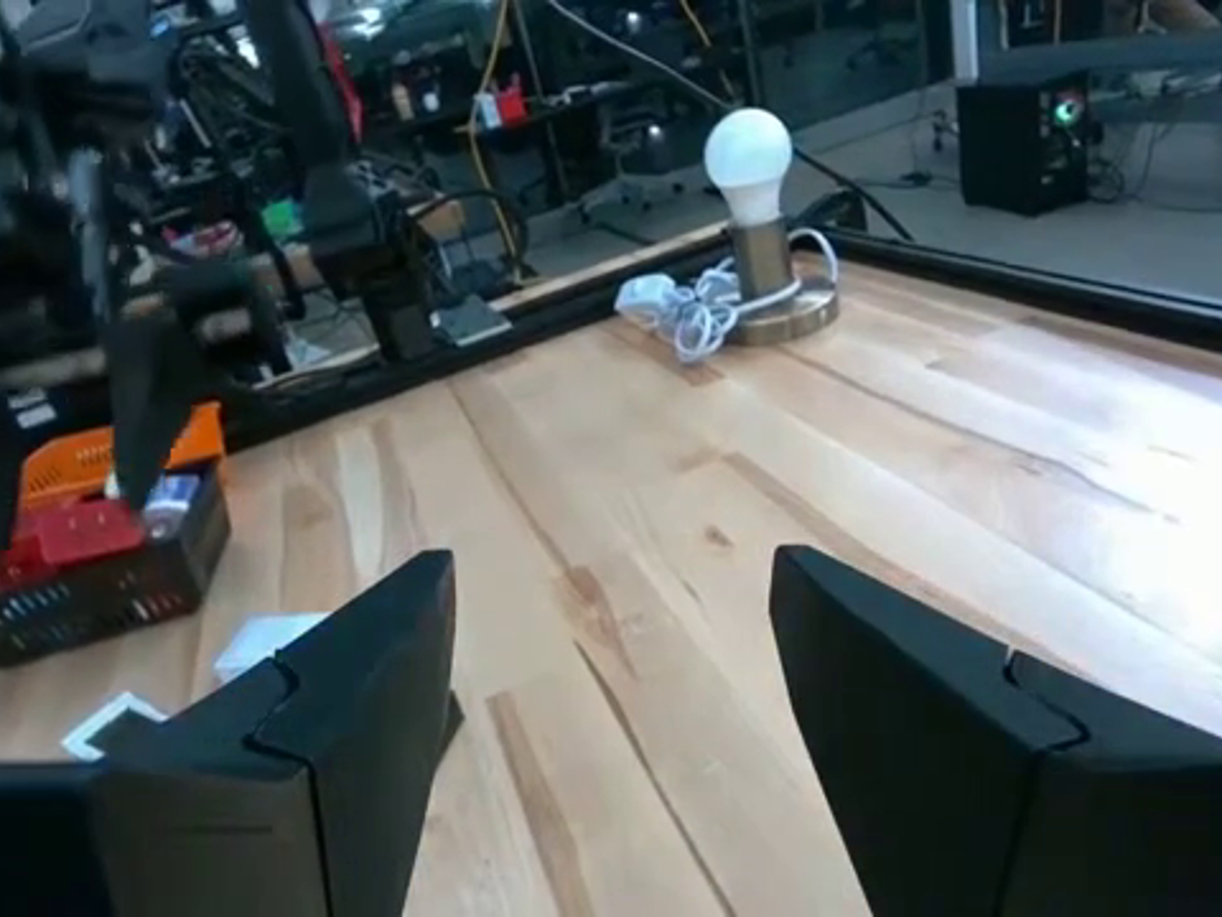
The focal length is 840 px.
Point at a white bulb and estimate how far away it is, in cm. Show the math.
Position in the image: (747, 143)
Edge pixels: (747, 108), (747, 225)
Apparent size = 225 - 108 = 117 px
Real size: about 8.0 cm
Distance from the camera = focal length * real size / apparent size = 840 * 8.0 / 117 = 57.4 cm
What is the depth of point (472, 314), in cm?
77.5
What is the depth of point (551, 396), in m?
0.611
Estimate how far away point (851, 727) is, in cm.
8.4
